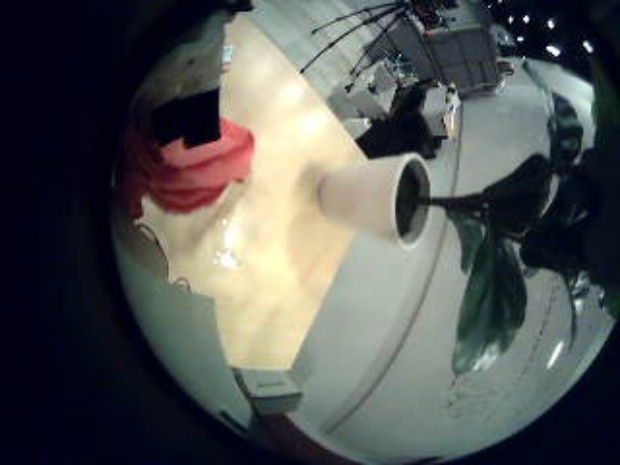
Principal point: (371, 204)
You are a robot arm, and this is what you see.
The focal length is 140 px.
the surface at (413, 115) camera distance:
82.7cm
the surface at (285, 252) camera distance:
28.7cm
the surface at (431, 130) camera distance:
90.2cm
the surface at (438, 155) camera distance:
106.6cm
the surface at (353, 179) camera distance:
26.9cm
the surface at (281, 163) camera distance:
26.7cm
